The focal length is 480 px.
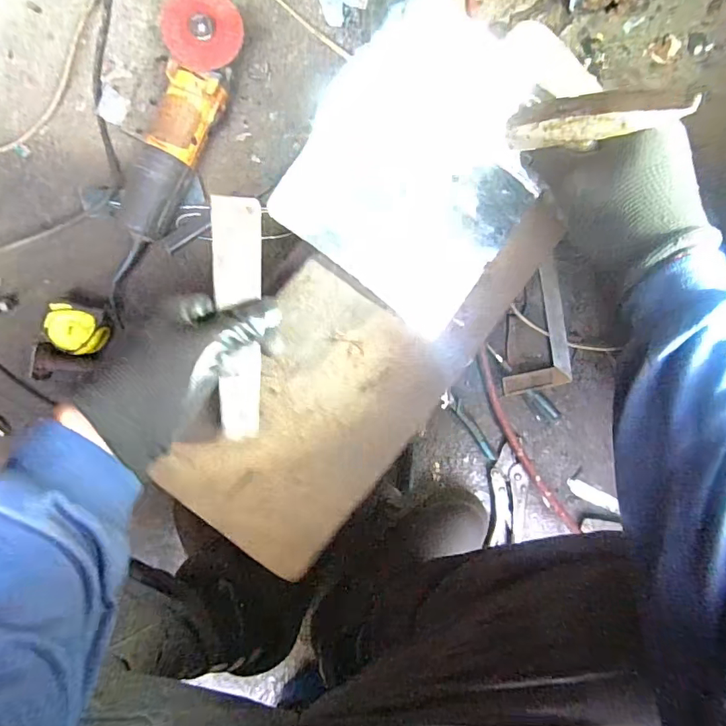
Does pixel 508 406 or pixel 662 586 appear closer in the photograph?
pixel 662 586

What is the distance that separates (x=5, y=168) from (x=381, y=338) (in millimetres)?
580

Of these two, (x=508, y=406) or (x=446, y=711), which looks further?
(x=508, y=406)

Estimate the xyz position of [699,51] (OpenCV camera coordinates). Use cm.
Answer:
(50.0, -46.0, 68.5)

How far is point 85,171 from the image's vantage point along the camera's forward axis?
0.658 metres

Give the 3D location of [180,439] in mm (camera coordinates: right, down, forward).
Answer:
(-132, 57, 365)

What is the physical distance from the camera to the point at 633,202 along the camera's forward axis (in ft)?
0.925

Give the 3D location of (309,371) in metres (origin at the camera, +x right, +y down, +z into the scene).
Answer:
(-0.041, 0.008, 0.392)

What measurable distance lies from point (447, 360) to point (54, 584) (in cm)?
29.6

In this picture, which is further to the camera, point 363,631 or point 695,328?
point 363,631

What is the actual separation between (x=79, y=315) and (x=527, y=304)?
59.3cm

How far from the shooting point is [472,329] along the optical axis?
0.399 m

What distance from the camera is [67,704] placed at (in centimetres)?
26.9

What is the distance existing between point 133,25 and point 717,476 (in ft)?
2.632

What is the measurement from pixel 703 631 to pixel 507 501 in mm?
480

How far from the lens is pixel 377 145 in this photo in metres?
0.387

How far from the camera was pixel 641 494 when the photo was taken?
275 mm

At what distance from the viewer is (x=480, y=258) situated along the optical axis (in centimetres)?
39.5

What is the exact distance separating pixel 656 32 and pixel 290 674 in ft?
3.558

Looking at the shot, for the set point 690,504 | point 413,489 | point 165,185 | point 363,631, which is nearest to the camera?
point 690,504

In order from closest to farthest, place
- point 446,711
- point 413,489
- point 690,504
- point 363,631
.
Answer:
point 690,504 < point 446,711 < point 363,631 < point 413,489

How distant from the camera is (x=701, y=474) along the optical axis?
0.242 metres

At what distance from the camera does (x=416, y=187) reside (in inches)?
15.44
